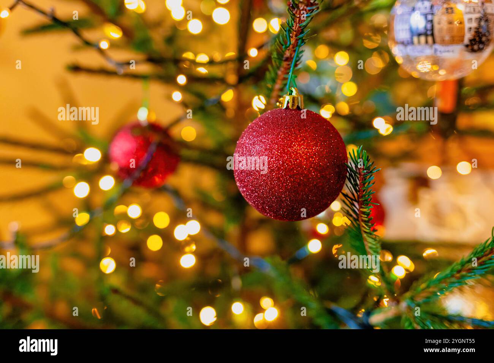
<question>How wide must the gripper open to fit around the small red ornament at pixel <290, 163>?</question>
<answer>Approximately 0.06 metres.</answer>
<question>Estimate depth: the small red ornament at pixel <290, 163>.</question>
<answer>Approximately 0.25 metres.</answer>
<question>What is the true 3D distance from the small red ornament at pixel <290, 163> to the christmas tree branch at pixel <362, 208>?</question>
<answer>Approximately 0.05 metres.</answer>
